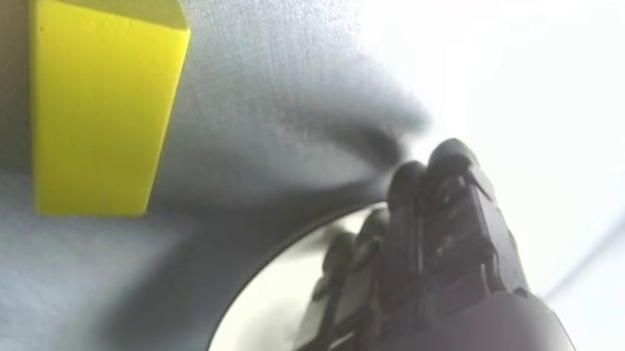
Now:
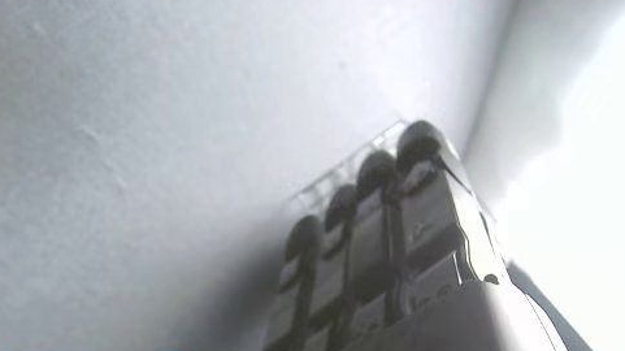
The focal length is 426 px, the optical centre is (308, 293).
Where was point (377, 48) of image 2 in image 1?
[558, 242]
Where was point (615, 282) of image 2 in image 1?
out of view
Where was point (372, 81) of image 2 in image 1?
[537, 264]
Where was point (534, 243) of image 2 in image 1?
out of view
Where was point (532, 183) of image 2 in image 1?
out of view
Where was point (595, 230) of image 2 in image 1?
out of view
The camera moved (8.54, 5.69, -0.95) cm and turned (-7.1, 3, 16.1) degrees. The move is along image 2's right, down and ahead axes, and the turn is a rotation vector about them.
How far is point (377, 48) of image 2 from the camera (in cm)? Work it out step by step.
In image 1: (558, 242)
Lens distortion: small
Corrected for the turn = (558, 242) rotated by (7.1, -3, -16.1) degrees = (505, 125)
Disparity in x = 505 - 377 = 128 px
Pixels from centre = 505 - 308 = 197 px
Depth = (focal length * move right - pixels from centre * move ahead) / disparity = (426 * 8.54 - 197 * (-0.95)) / 128 = (3638.04 - (-187.15)) / 128 = 3825.19 / 128 = 29.9 cm
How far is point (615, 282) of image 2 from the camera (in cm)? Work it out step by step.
In image 1: out of view, so can't triangulate
Depth ≈ 49.4 cm
